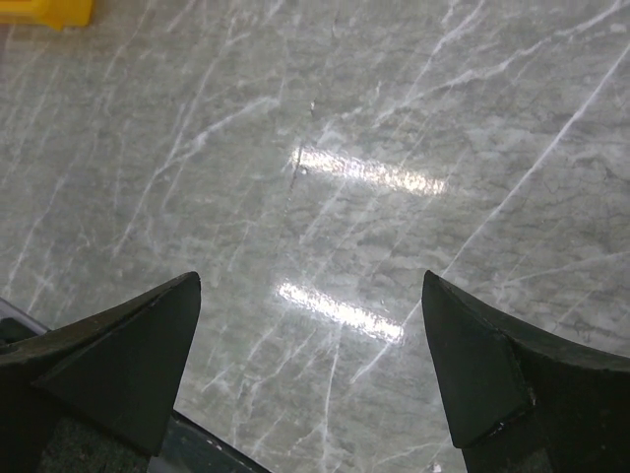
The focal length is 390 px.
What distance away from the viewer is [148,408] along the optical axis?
0.106 metres

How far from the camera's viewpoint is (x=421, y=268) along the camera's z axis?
0.283m

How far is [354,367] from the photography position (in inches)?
11.87

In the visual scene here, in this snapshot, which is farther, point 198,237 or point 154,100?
point 154,100

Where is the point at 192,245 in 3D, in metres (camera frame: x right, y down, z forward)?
(-0.127, 0.011, 0.376)

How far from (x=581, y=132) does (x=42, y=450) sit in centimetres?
29.7

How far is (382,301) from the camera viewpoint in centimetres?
29.5

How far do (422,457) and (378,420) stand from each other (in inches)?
1.54

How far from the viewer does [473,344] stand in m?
0.097

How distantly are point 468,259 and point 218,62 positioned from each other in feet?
0.957

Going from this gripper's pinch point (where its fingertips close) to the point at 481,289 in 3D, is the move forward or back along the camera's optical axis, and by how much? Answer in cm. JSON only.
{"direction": "forward", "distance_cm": 11.6}

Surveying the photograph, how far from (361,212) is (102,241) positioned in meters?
0.306

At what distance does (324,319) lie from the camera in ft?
1.030

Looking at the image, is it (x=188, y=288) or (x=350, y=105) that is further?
(x=350, y=105)

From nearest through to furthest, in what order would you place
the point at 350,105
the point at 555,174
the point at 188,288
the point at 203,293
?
1. the point at 188,288
2. the point at 555,174
3. the point at 350,105
4. the point at 203,293

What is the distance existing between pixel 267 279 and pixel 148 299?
226 millimetres

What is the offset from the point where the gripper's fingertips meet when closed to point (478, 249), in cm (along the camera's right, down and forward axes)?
(11.3, -0.8, 11.8)

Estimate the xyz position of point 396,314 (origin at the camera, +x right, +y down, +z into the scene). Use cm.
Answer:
(5.5, 6.0, 29.0)

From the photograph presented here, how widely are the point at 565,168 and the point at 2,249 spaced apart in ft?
2.129

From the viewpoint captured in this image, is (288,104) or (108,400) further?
(288,104)

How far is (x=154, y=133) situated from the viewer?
15.88 inches

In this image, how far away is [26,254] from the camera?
49.2cm

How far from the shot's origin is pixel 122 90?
427mm

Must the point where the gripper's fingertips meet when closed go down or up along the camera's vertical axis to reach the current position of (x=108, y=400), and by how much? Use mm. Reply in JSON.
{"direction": "down", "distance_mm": 19}

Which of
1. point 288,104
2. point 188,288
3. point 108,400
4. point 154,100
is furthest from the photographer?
point 154,100

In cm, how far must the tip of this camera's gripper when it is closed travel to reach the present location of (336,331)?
17.1

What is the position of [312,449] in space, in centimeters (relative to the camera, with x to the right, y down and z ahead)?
(-0.9, 17.6, 31.4)
